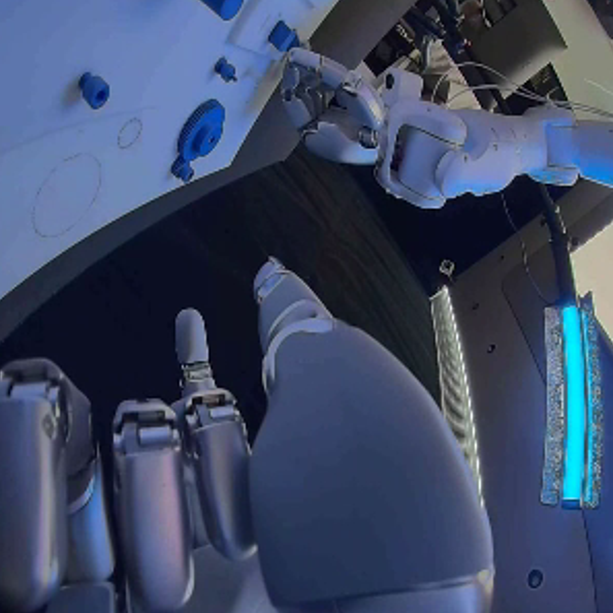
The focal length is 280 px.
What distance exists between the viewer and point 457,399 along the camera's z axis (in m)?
2.315

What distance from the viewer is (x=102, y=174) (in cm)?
18.3

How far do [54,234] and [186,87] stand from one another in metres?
0.149

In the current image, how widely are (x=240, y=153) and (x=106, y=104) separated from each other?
0.358 meters

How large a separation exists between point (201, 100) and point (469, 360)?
9.282 feet

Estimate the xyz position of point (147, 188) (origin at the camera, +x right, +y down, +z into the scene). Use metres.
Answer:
(-0.165, -0.108, 0.263)

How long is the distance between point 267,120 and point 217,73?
25.0 cm

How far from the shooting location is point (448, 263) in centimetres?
318.0

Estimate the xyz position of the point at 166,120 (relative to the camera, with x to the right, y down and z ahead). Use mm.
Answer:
(-119, -140, 215)

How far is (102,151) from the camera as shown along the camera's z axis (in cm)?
16.7

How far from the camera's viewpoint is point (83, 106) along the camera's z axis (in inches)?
4.94

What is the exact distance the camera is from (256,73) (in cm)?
29.2

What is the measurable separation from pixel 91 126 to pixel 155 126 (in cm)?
7.2

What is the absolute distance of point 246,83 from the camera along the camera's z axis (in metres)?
0.290

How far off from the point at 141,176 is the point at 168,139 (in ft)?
0.130

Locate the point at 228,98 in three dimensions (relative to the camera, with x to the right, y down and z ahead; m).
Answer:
(-0.080, -0.192, 0.281)

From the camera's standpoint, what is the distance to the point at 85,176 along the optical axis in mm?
167

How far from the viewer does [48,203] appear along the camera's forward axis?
5.62 inches
